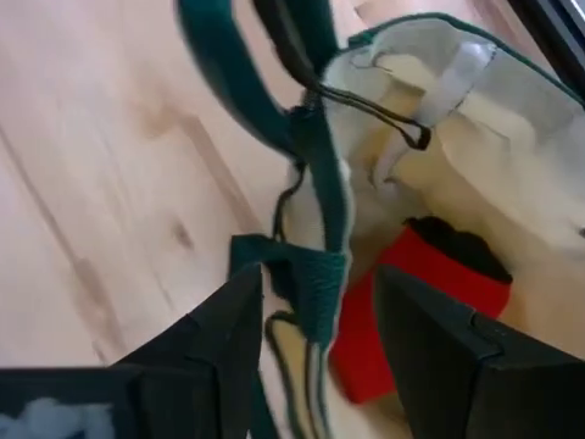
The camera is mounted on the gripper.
<question>distance left right from fingers to the bag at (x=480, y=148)? A rough figure will do. Answer in a sentence.</question>
<answer>For the fingers to line up with the bag, the hand should shift 7 cm to the right.</answer>
<question>In the eye-in-hand camera, how far vertically is the bag from the gripper's approach line? A rough figure will do. Answer in a sentence.</question>
<answer>The TCP, moving up or down in the tool frame to center on the bag, needs to go 3 cm up.</answer>
<question>How far does the arm still need to advance before the fingertips are even with the bag? A rough figure will do. Answer in a sentence.</question>
<answer>In the gripper's forward direction, the gap from the tips to the bag measures 6 cm.</answer>
